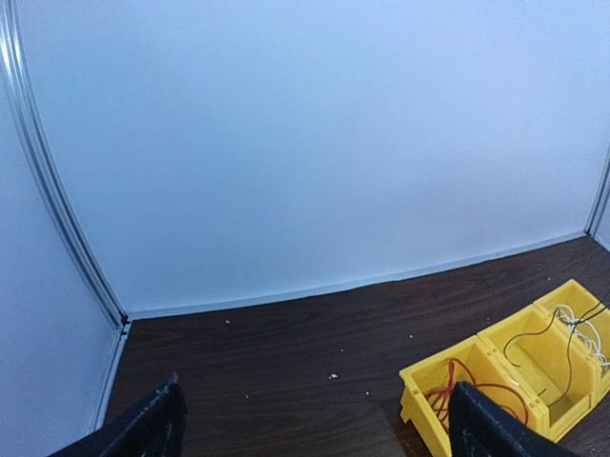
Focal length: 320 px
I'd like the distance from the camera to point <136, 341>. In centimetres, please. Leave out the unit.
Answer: 50.2
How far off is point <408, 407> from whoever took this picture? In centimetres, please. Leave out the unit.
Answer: 33.9
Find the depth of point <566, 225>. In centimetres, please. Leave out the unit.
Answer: 64.4
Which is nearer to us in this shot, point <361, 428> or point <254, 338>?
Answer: point <361, 428>
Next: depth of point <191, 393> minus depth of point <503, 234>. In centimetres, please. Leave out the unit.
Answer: -20.5
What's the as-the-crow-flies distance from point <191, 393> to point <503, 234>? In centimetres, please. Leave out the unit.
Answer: 67.5
